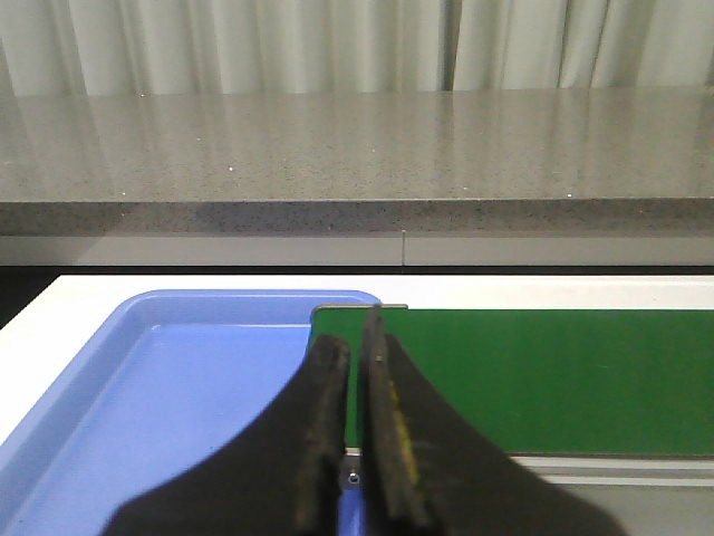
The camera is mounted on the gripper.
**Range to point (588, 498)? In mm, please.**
311 mm

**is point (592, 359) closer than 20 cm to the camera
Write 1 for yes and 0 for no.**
0

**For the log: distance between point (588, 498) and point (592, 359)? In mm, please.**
101 mm

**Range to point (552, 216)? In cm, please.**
59.5 cm

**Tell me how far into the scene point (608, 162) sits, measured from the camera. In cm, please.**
69.6 cm

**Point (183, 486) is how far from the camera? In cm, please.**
6.4 cm

